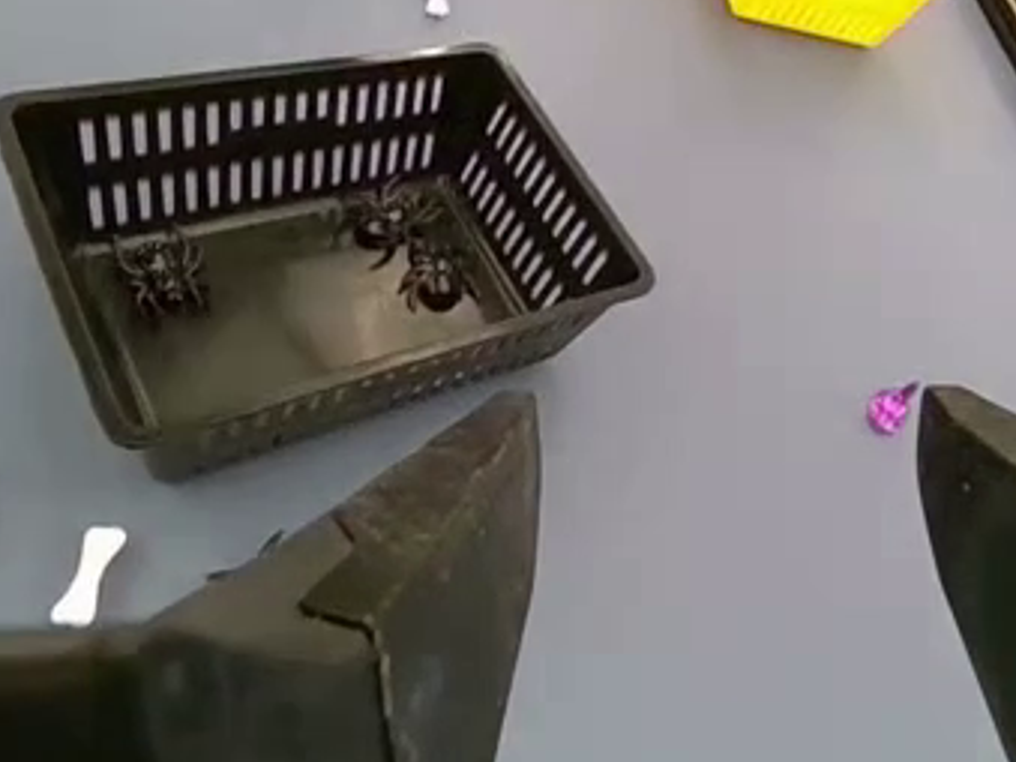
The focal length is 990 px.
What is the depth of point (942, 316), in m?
0.425
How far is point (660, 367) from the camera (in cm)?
35.0
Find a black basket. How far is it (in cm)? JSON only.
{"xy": [295, 235], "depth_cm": 32.6}
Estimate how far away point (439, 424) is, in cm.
30.5
